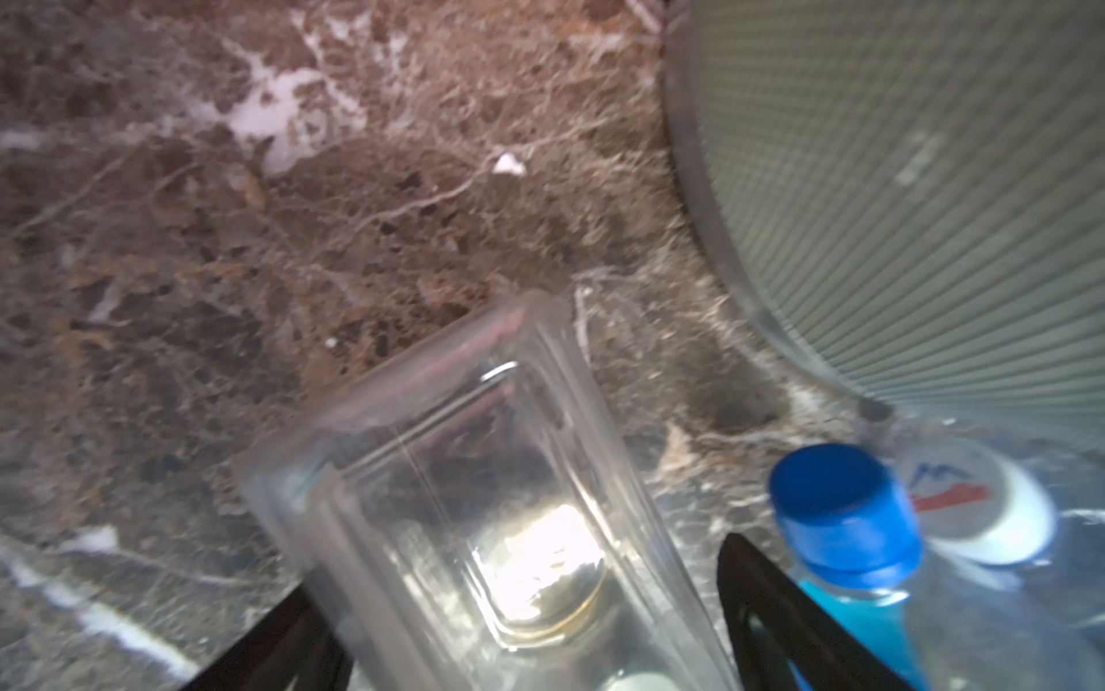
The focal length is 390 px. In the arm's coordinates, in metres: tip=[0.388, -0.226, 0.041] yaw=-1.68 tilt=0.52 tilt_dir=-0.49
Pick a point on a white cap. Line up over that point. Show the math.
White cap: pixel (987, 514)
Where the gripper would land: (521, 514)
Offset right in the image ≈ 0.125 m
Offset up in the image ≈ 0.003 m
Image right, in the arm's axes = (cos(yaw), sin(yaw)) = (cos(-1.68), sin(-1.68)) = (-0.109, -0.994)
Image up, in the arm's axes = (-sin(yaw), cos(yaw)) = (0.994, -0.109)
Move = offset right · image right + offset up · image up = 0.125 · (-0.109, -0.994) + 0.003 · (0.994, -0.109) = (-0.011, -0.125) m
Goal = tip + move = (0.388, -0.226) + (-0.011, -0.125) = (0.377, -0.351) m
Length of the move = √((-0.011)² + (-0.125)²) = 0.125 m
Lined up to begin with (within 0.02 m)? 0.125 ≥ 0.02, so no
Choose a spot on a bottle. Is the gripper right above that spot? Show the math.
Bottle: pixel (826, 495)
Where the gripper would land: (521, 514)
Offset right in the image ≈ 0.073 m
Offset up in the image ≈ 0.012 m
Image right, in the arm's axes = (cos(yaw), sin(yaw)) = (cos(-1.68), sin(-1.68)) = (-0.109, -0.994)
Image up, in the arm's axes = (-sin(yaw), cos(yaw)) = (0.994, -0.109)
Move = offset right · image right + offset up · image up = 0.073 · (-0.109, -0.994) + 0.012 · (0.994, -0.109) = (0.004, -0.074) m
Goal = tip + move = (0.388, -0.226) + (0.004, -0.074) = (0.392, -0.300) m
Length of the move = √(0.004² + (-0.074)²) = 0.074 m
Lined up (within 0.02 m)? 0.074 ≥ 0.02, so no
